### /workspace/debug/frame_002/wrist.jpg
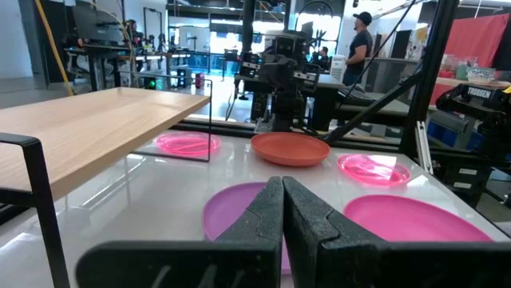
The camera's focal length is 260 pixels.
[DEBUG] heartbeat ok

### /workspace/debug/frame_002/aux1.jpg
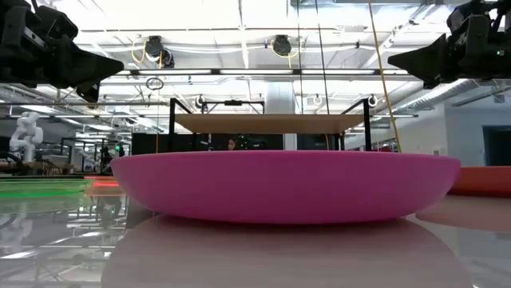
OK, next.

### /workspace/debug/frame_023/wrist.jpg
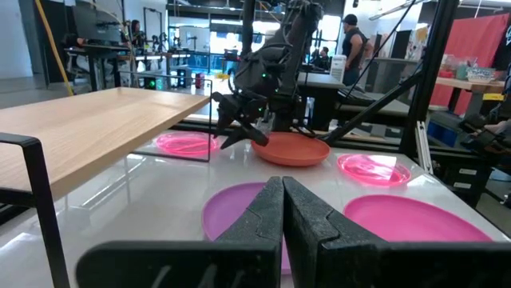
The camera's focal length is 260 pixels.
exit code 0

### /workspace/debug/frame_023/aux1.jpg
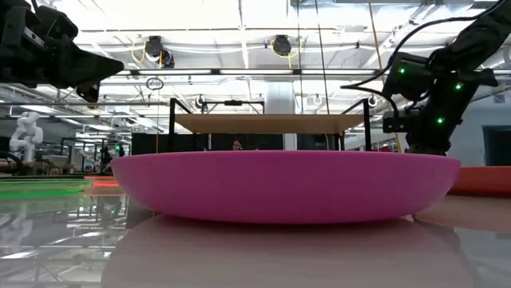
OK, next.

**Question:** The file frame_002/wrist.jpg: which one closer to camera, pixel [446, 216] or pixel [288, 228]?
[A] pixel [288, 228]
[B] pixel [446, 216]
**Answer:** [A] pixel [288, 228]

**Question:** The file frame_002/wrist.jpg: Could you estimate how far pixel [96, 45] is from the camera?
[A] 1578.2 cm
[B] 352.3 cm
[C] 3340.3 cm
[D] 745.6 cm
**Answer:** [B] 352.3 cm

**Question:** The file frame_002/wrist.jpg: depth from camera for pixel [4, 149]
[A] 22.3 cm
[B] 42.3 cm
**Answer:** [A] 22.3 cm

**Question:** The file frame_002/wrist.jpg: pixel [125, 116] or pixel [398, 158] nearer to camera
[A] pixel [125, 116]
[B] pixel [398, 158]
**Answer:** [A] pixel [125, 116]

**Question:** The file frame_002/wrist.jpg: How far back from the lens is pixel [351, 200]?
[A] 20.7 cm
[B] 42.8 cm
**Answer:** [B] 42.8 cm

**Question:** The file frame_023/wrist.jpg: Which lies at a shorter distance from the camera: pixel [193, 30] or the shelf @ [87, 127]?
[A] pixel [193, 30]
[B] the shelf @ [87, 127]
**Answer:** [B] the shelf @ [87, 127]

